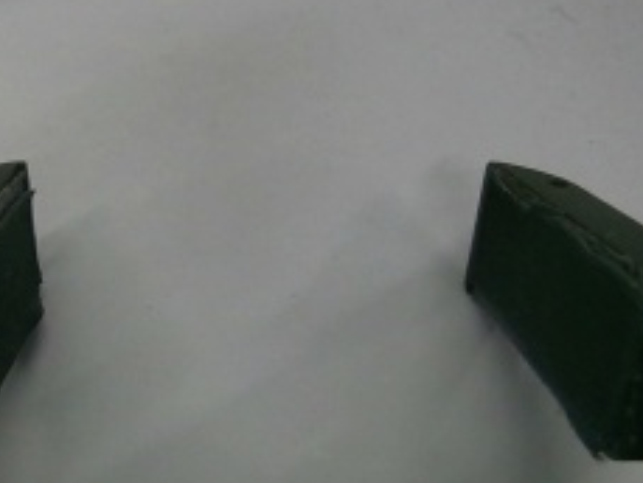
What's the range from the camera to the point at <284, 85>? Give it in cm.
12.5
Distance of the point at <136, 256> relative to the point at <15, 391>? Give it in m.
0.030
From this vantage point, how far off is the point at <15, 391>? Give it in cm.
9.3
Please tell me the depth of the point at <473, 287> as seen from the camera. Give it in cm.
11.0
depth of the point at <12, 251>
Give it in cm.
7.7
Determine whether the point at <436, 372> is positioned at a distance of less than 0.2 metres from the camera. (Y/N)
Y
